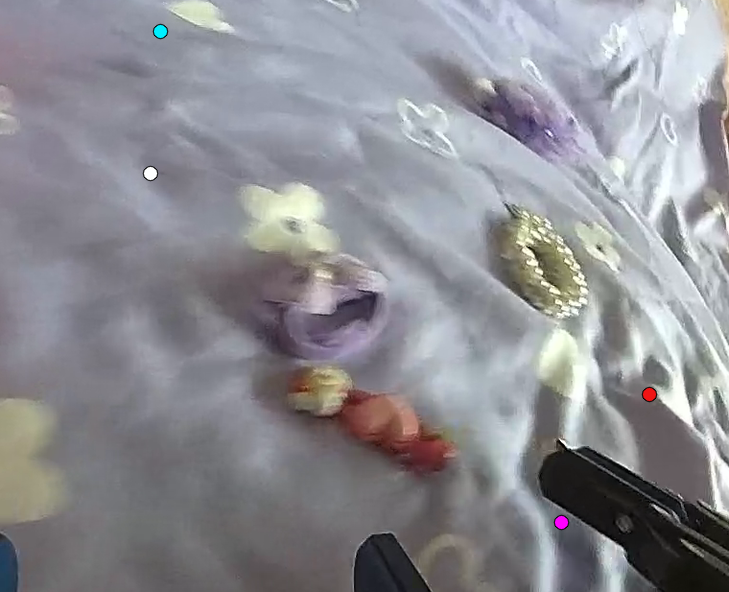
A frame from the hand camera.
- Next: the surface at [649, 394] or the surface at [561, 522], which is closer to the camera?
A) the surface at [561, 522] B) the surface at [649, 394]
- A
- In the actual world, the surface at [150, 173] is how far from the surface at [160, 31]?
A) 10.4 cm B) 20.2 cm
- A
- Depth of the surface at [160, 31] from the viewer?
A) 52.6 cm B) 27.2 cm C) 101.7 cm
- B
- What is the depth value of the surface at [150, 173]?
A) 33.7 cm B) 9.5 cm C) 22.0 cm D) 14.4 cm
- C
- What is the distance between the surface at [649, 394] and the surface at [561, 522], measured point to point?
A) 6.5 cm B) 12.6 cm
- B
